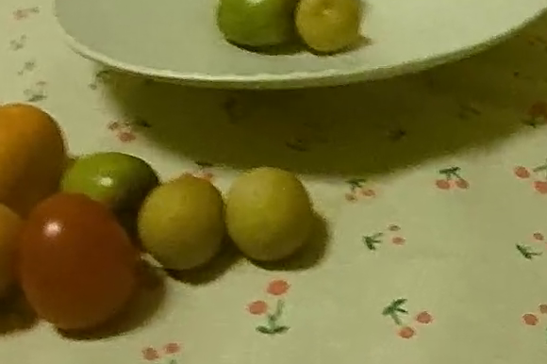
If I'm facing the camera, should I look to my left or right of the dark red tomato at pixel column 78, row 258 to find the yellow fruit at pixel column 267, row 212? Answer: left
After a horizontal mirror of the image, is the yellow fruit at pixel column 267, row 212 found to the right or left of the dark red tomato at pixel column 78, row 258? Answer: left
